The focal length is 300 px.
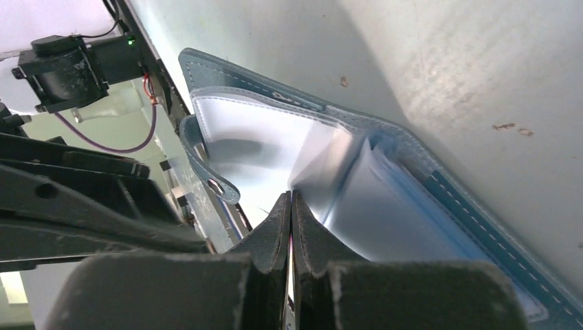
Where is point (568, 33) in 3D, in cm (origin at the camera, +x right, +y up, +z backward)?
(5.2, 2.5, -5.6)

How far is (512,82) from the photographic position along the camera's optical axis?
0.066m

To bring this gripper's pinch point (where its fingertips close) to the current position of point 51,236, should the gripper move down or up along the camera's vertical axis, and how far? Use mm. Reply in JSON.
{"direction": "down", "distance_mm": 19}

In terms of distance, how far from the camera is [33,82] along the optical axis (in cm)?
36.4

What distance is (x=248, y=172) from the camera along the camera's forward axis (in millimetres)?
147

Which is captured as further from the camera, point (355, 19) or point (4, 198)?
point (4, 198)

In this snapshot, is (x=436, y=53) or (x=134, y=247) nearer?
(x=436, y=53)

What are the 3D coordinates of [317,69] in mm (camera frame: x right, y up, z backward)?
(10, 40, -123)

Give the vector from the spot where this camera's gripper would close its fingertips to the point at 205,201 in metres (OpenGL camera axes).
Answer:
(-0.154, -0.047, -0.373)

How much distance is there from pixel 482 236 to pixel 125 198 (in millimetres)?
182

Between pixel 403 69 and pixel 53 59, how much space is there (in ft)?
1.444

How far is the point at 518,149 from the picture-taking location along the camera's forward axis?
0.071 meters

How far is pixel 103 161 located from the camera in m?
0.189

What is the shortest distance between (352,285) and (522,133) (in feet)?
0.208

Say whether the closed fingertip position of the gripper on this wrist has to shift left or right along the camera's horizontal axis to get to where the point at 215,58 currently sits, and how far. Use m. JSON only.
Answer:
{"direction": "left", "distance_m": 0.028}

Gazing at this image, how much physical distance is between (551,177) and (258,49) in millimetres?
137

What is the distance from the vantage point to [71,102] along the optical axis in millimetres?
394

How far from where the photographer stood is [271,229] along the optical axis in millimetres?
94

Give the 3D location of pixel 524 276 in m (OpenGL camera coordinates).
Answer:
(0.061, -0.030, -0.078)

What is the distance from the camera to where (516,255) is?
0.258ft

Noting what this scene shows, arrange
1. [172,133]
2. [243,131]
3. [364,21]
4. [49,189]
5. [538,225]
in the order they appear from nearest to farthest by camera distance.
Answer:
1. [538,225]
2. [364,21]
3. [243,131]
4. [49,189]
5. [172,133]

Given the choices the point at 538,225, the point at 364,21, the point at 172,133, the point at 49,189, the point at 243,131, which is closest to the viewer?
the point at 538,225

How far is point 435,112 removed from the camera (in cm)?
8.5

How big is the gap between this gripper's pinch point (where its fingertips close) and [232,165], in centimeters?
3.4

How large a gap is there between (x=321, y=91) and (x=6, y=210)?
0.529 ft

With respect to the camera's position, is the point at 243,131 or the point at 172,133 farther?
the point at 172,133
